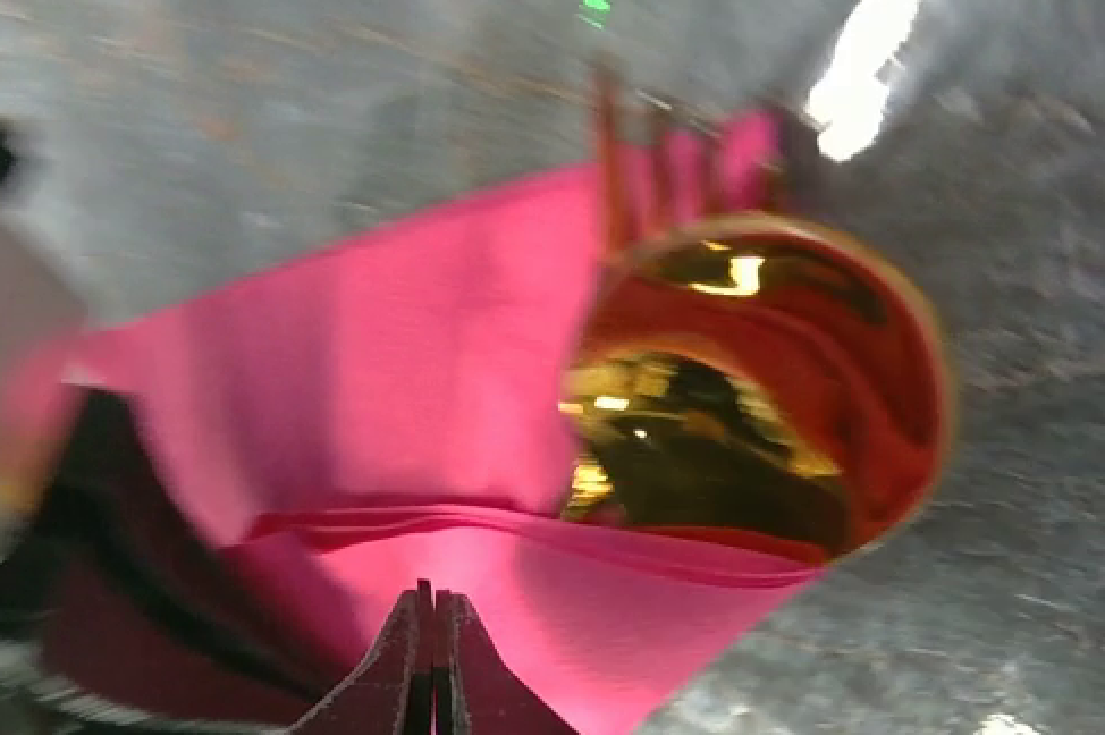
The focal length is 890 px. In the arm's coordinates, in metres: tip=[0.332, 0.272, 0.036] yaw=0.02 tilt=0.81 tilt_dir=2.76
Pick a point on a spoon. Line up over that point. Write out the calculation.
Spoon: pixel (749, 398)
Where the gripper would land: (498, 568)
Gap right in the image ≈ 0.042 m
Gap up in the image ≈ 0.051 m
Image right, in the arm's axes = (cos(yaw), sin(yaw)) = (cos(0.02), sin(0.02)) = (1.000, 0.020)
Image up, in the arm's axes = (-sin(yaw), cos(yaw)) = (-0.020, 1.000)
Move = gap right × image right + gap up × image up = 0.042 × (1.000, 0.020) + 0.051 × (-0.020, 1.000) = (0.041, 0.052) m
Goal = tip + move = (0.332, 0.272) + (0.041, 0.052) = (0.373, 0.324) m
Distance to move = √(0.041² + 0.052²) = 0.066 m
Already lined up (within 0.02 m)? 0.066 ≥ 0.02, so no
